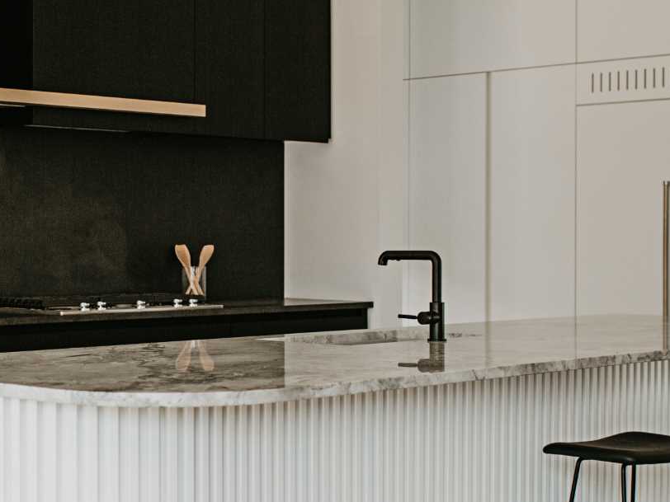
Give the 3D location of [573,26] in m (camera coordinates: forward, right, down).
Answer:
(7.09, 1.14, -1.08)

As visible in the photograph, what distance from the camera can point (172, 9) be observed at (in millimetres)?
5982

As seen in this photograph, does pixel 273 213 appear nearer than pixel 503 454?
No

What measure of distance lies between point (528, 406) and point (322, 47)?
121 inches

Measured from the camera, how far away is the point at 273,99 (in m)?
6.48

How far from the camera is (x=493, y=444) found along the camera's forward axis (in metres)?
3.87

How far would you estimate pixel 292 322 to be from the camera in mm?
6206

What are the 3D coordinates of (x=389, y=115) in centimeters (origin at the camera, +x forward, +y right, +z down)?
(660, 24, -61)

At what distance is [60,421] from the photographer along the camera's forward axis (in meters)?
2.98

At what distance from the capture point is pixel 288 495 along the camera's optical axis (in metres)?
3.26

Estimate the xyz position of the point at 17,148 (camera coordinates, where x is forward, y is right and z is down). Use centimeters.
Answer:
(586, -129, -42)

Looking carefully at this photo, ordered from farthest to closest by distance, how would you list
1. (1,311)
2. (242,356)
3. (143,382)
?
(1,311) → (242,356) → (143,382)

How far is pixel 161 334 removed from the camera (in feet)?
18.6

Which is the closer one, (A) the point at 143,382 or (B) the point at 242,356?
(A) the point at 143,382

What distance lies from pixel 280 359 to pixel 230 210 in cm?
328

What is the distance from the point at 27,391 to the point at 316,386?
59cm

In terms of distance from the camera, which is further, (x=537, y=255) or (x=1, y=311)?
(x=537, y=255)

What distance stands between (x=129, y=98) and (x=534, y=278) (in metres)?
2.43

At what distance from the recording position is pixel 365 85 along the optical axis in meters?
6.61

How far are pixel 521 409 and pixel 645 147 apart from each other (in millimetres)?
3173

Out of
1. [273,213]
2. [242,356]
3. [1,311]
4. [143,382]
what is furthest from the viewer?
[273,213]

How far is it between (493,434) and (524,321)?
136cm

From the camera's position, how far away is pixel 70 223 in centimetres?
607
